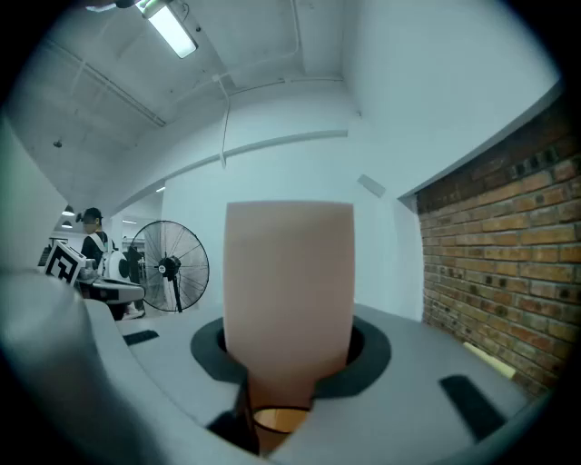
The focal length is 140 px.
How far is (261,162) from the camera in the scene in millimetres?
1210

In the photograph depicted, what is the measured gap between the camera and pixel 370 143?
2.971ft

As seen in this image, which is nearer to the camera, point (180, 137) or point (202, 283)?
point (202, 283)

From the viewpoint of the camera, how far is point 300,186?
3.669 feet

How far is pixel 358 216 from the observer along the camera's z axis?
3.322 ft

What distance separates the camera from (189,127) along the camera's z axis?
1.43 meters

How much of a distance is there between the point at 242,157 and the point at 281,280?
1496mm

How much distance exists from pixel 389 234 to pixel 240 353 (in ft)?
3.62

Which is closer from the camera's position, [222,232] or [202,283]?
[202,283]

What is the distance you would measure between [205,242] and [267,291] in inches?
55.80

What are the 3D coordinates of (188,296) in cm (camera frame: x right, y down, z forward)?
(-88.0, 56.9, 93.9)

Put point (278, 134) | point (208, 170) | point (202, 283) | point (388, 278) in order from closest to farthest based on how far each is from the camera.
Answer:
point (388, 278), point (202, 283), point (278, 134), point (208, 170)

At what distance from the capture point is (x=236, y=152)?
125.8 cm

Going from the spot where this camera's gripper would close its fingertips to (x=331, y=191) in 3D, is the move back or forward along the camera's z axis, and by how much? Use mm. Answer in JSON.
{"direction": "forward", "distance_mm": 964}

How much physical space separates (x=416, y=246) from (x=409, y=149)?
0.65m

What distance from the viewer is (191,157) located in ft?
4.35

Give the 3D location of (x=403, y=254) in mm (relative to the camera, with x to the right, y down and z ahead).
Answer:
(773, 172, 784)

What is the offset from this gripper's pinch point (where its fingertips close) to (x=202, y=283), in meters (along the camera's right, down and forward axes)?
(-0.746, 0.405, 0.896)

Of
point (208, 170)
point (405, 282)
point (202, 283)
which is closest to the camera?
point (405, 282)

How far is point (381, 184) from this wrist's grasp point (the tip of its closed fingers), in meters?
1.08

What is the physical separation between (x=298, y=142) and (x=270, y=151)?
0.904 ft

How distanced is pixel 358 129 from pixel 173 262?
1.92 metres

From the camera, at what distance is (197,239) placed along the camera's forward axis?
1.01 metres

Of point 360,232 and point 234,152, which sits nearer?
point 360,232

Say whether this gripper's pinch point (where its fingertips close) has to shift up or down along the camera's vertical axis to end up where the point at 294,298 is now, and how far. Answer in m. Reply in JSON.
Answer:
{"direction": "up", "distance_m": 0.021}

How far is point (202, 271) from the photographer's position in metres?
1.02

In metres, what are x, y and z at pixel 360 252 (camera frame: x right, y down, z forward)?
(0.531, 0.176, 0.976)
